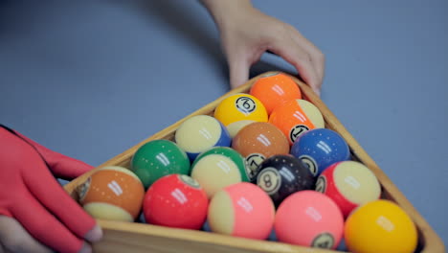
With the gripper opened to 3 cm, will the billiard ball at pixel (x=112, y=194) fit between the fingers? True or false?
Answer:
false
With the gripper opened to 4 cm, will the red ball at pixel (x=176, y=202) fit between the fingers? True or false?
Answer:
false
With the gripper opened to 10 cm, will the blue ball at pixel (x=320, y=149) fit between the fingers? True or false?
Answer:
true
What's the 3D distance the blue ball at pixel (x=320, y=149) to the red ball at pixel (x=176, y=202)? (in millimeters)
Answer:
~158 mm
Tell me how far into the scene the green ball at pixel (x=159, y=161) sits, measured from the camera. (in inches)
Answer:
The camera is 27.4 in from the green ball at pixel (x=159, y=161).
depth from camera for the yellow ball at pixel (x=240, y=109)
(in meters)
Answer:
Maybe 0.777 m.
